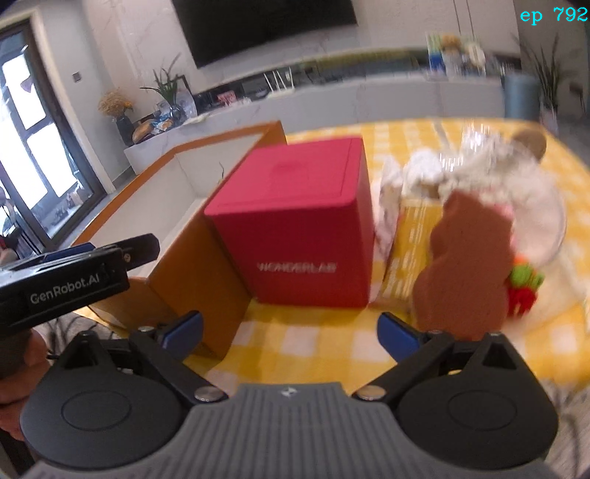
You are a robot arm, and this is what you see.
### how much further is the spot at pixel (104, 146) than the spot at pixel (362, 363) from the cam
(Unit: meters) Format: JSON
{"value_m": 1.877}

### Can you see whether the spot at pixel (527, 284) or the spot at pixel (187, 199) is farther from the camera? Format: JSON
{"value": "spot at pixel (187, 199)"}

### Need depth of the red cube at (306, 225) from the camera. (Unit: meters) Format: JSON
{"value_m": 0.187}

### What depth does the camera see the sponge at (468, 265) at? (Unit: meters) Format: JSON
{"value_m": 0.161}

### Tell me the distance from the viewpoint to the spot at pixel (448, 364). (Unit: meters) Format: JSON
{"value_m": 0.077}

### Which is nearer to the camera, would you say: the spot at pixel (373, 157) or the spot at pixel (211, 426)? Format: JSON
{"value": "spot at pixel (211, 426)"}

